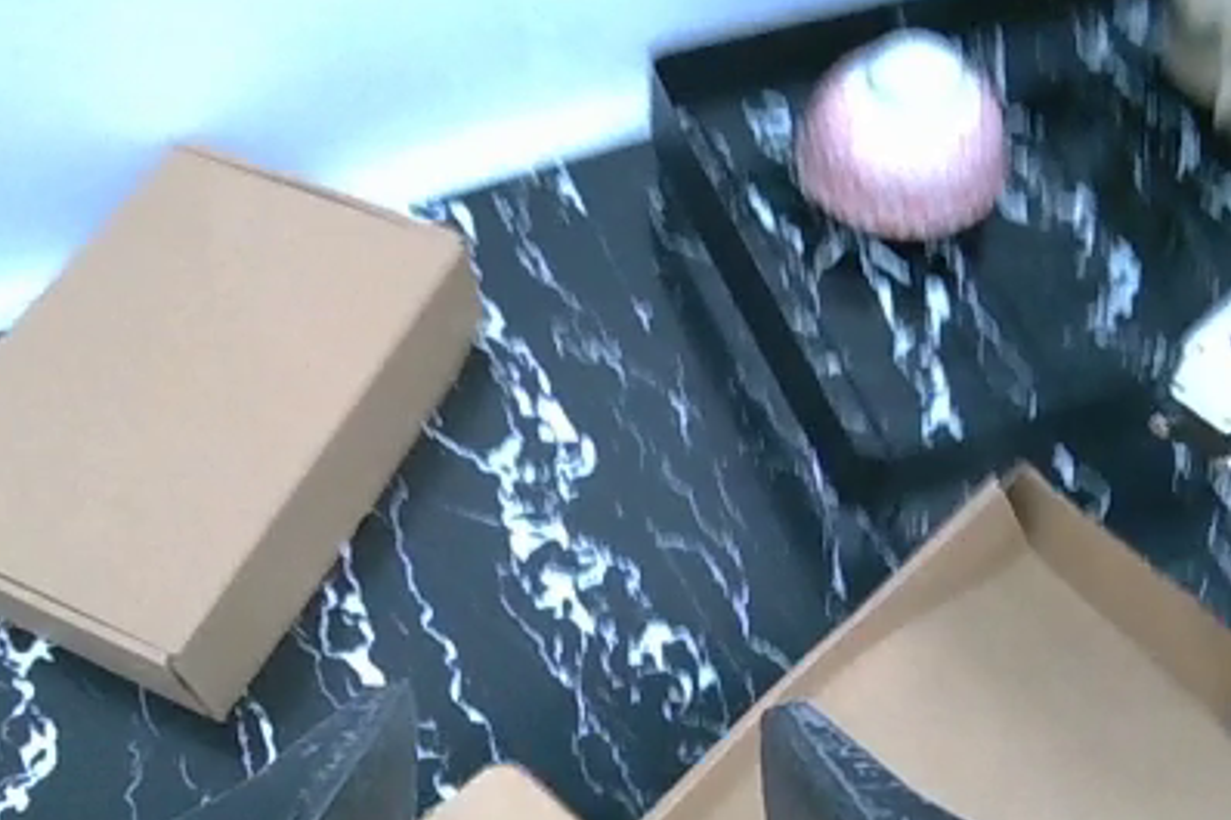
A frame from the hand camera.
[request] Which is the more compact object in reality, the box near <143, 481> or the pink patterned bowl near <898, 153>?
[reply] the pink patterned bowl
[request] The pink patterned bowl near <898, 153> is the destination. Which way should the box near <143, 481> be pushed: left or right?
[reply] right
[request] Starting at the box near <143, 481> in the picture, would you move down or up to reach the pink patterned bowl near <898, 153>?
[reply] up
